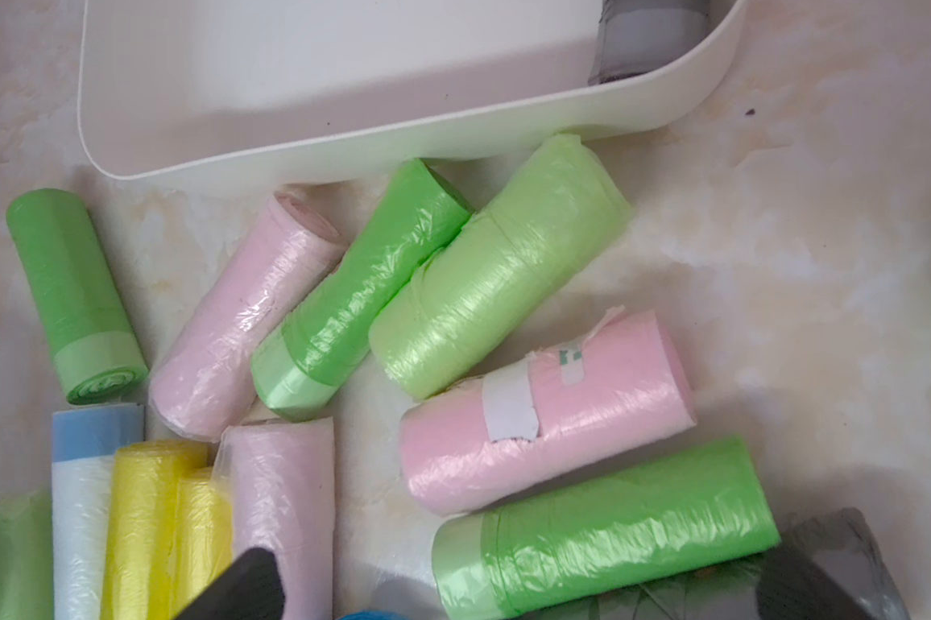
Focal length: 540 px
Which sideways direction should the gripper take to stay clear of the pale pink roll near (203,396)?
Answer: Right
Tell me if the green roll near (556,215) is on the left or right side of the fingertips as seen in the image.
Answer: Right
Is the pink taped roll near (272,460) close enough for the gripper's fingertips, given they can travel 0.1 m at most?
Answer: No
Will moving the gripper forward by 0.1 m undershoot the pale pink roll near (203,396) at the fingertips?
Answer: Yes
The pale pink roll near (203,396) won't move. To reach it, does the green roll near (556,215) go up or down in the image?
Answer: Down
